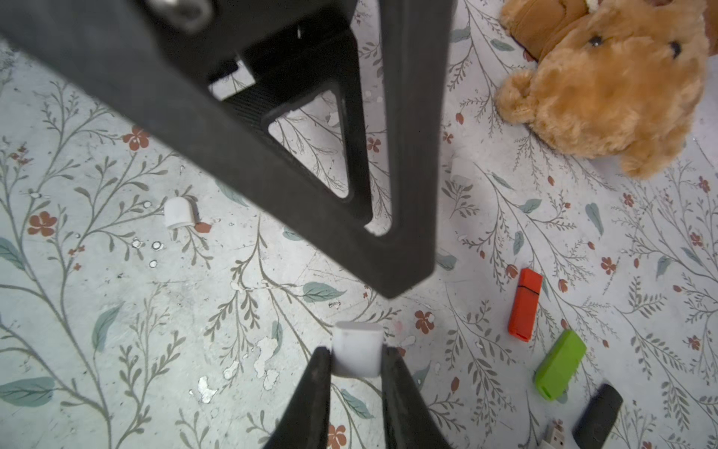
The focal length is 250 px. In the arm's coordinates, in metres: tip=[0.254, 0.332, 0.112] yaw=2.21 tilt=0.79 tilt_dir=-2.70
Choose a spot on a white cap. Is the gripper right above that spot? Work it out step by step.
White cap: pixel (358, 346)
Spot straight below the gripper: (357, 363)
Error right in the picture ≈ -0.001 m
Error up in the picture ≈ 0.006 m
Picture right, in the arm's axes = (cos(yaw), sin(yaw)) = (cos(2.21), sin(2.21)) = (-0.597, 0.803)
Picture up, in the arm's axes = (-sin(yaw), cos(yaw)) = (-0.803, -0.597)
Move = error right × picture right + error up × picture up = -0.001 × (-0.597, 0.803) + 0.006 × (-0.803, -0.597) = (-0.004, -0.004) m
Goal = tip + move = (0.254, 0.332) + (-0.004, -0.004) = (0.250, 0.328) m
Length of the move = √((-0.004)² + (-0.004)²) = 0.006 m
Lined up (within 0.02 m)? 0.006 < 0.02, so yes
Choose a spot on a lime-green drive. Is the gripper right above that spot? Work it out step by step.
Lime-green drive: pixel (560, 364)
Spot straight below the gripper: (357, 363)
Error right in the picture ≈ 0.186 m
Error up in the picture ≈ -0.023 m
Picture right, in the arm's axes = (cos(yaw), sin(yaw)) = (cos(2.21), sin(2.21)) = (-0.597, 0.803)
Picture up, in the arm's axes = (-sin(yaw), cos(yaw)) = (-0.803, -0.597)
Move = error right × picture right + error up × picture up = 0.186 × (-0.597, 0.803) + (-0.023) × (-0.803, -0.597) = (-0.093, 0.163) m
Goal = tip + move = (0.254, 0.332) + (-0.093, 0.163) = (0.161, 0.495) m
Length of the move = √((-0.093)² + 0.163²) = 0.188 m
Lined up (within 0.02 m)? 0.188 ≥ 0.02, so no
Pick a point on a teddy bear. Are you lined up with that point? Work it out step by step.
Teddy bear: pixel (606, 78)
Spot straight below the gripper: (357, 363)
Error right in the picture ≈ 0.197 m
Error up in the picture ≈ 0.175 m
Picture right, in the arm's axes = (cos(yaw), sin(yaw)) = (cos(2.21), sin(2.21)) = (-0.597, 0.803)
Picture up, in the arm's axes = (-sin(yaw), cos(yaw)) = (-0.803, -0.597)
Move = error right × picture right + error up × picture up = 0.197 × (-0.597, 0.803) + 0.175 × (-0.803, -0.597) = (-0.258, 0.054) m
Goal = tip + move = (0.254, 0.332) + (-0.258, 0.054) = (-0.004, 0.386) m
Length of the move = √((-0.258)² + 0.054²) = 0.264 m
Lined up (within 0.02 m)? 0.264 ≥ 0.02, so no
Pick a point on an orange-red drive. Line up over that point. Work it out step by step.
Orange-red drive: pixel (526, 304)
Spot straight below the gripper: (357, 363)
Error right in the picture ≈ 0.162 m
Error up in the picture ≈ 0.020 m
Picture right, in the arm's axes = (cos(yaw), sin(yaw)) = (cos(2.21), sin(2.21)) = (-0.597, 0.803)
Picture up, in the arm's axes = (-sin(yaw), cos(yaw)) = (-0.803, -0.597)
Move = error right × picture right + error up × picture up = 0.162 × (-0.597, 0.803) + 0.020 × (-0.803, -0.597) = (-0.113, 0.118) m
Goal = tip + move = (0.254, 0.332) + (-0.113, 0.118) = (0.141, 0.450) m
Length of the move = √((-0.113)² + 0.118²) = 0.163 m
Lined up to begin with (within 0.02 m)? 0.163 ≥ 0.02, so no
